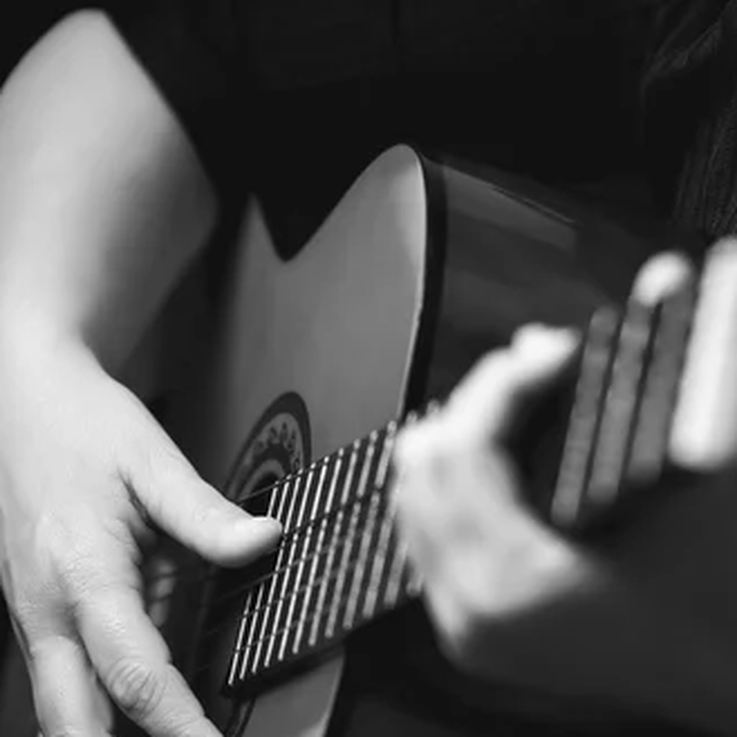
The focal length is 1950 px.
Question: What does the fretboard measure across? Report lengths in metres. A rough figure will do. Digits only.
Answer: 0.06

